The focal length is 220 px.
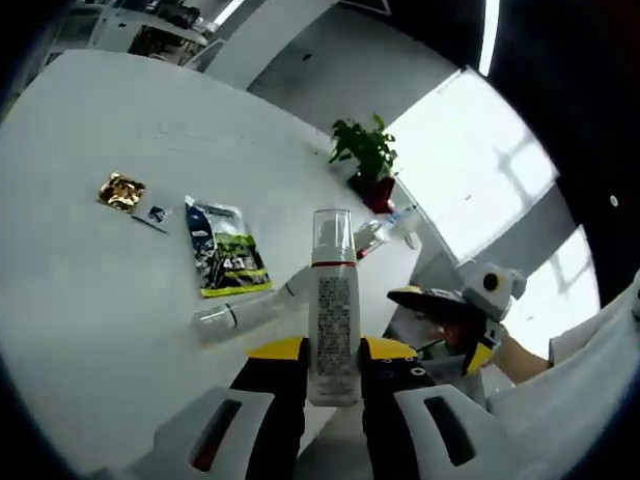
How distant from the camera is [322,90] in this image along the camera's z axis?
98.48 inches

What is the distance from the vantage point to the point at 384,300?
0.58 meters

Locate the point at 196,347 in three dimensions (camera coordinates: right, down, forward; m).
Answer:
(-0.134, 0.117, 0.190)

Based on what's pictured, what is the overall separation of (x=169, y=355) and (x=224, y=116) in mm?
656

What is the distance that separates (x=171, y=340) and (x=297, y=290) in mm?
182

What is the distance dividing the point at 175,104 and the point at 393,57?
9.472ft

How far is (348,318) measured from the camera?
10.7cm

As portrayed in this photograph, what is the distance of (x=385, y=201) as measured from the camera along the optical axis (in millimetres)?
1105

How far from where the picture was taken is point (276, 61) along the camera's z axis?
8.741 feet

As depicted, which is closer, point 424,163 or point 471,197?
point 471,197

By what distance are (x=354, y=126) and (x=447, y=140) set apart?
177.7 centimetres

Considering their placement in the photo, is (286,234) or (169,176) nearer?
(169,176)

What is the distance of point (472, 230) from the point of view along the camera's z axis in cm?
199.5

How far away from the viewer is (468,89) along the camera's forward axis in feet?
5.68

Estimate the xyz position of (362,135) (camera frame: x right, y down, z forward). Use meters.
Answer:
(0.198, -0.488, 0.932)

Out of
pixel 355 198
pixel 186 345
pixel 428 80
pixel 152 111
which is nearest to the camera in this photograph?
pixel 186 345

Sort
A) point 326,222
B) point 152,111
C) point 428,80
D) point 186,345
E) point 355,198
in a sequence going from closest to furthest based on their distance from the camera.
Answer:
point 326,222, point 186,345, point 152,111, point 355,198, point 428,80

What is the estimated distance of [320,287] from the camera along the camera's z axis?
115 millimetres

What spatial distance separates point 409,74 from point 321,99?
4.050 ft

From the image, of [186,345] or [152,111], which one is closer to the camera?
[186,345]

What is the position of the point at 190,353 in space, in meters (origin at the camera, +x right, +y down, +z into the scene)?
(-0.138, 0.120, 0.181)

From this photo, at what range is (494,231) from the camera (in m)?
1.86

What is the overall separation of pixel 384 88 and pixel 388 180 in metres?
1.96
